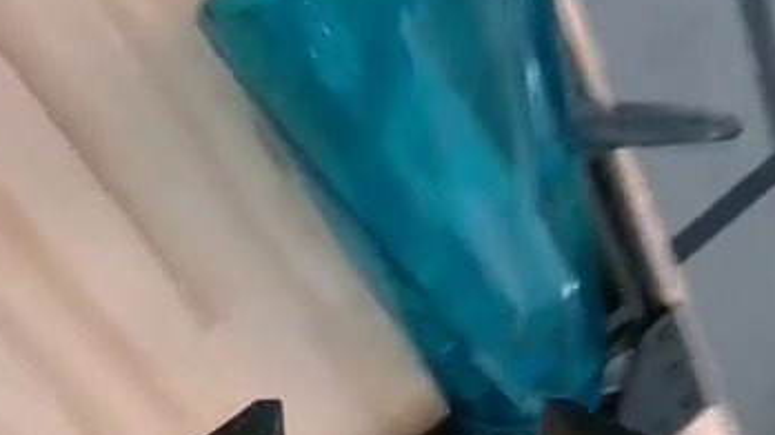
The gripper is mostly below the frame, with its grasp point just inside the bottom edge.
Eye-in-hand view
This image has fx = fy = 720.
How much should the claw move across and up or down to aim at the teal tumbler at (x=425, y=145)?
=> It needs 0.4 in to the right and 1.0 in up.
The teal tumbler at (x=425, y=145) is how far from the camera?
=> 7.9 in or so.
